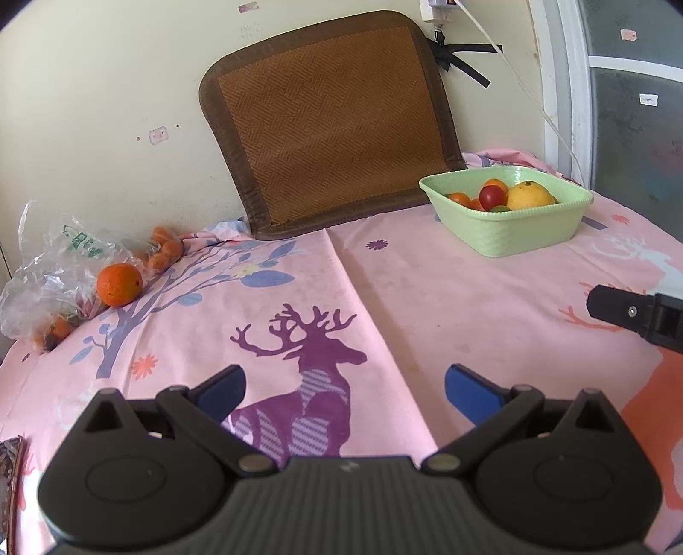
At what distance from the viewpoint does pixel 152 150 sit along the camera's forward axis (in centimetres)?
42.2

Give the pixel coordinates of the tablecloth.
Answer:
(427, 299)

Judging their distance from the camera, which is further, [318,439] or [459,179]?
[459,179]

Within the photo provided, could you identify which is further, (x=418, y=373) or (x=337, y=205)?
(x=337, y=205)

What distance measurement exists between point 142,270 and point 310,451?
398 millimetres

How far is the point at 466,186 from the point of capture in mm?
392

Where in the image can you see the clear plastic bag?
[63,264]

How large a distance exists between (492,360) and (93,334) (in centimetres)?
45.4

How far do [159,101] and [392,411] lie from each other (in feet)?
1.802

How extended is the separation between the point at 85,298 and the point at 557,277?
1.967 feet

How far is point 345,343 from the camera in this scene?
23.4cm

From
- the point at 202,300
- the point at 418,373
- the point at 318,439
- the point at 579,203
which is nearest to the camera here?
the point at 318,439

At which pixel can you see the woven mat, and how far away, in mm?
(332, 128), 458 mm

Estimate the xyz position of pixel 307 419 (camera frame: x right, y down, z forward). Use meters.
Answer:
(-0.026, 0.077, 0.185)

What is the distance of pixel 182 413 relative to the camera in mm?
73

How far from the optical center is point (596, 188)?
0.473 meters

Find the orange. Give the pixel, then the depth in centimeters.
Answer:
(119, 284), 35.3 centimeters

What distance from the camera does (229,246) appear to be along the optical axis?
47.8 cm

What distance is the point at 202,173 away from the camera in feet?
1.537

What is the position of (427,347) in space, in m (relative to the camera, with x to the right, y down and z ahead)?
(0.055, 0.037, 0.215)

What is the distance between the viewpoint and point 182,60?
0.354m
